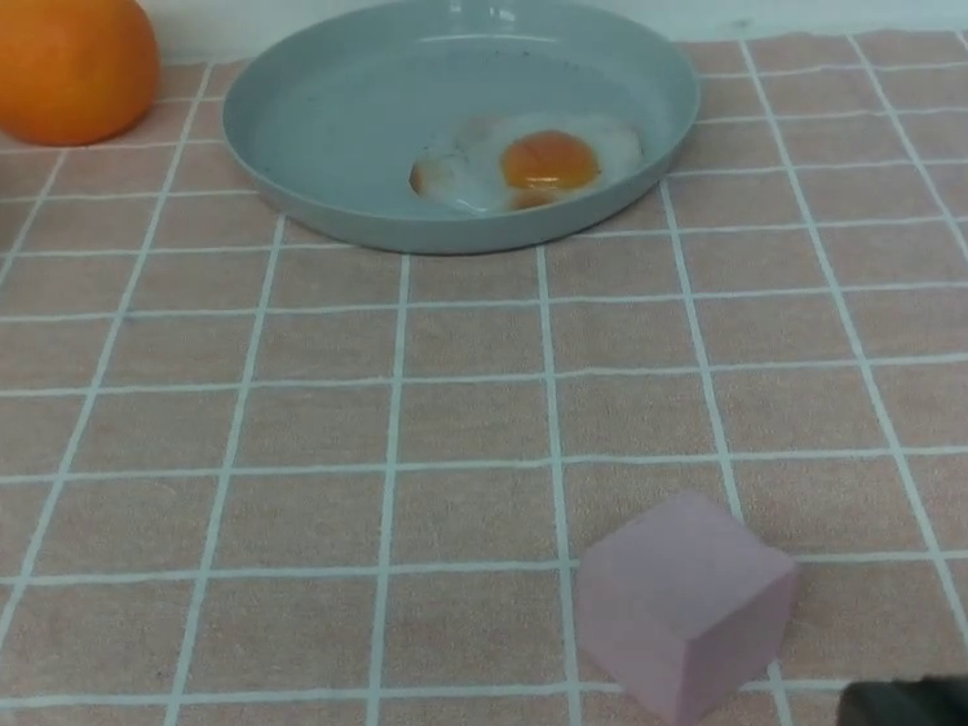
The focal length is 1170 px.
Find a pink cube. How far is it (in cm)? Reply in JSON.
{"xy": [685, 600], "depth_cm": 25.1}
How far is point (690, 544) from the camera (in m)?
0.262
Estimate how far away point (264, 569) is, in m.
0.314
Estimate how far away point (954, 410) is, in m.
0.346
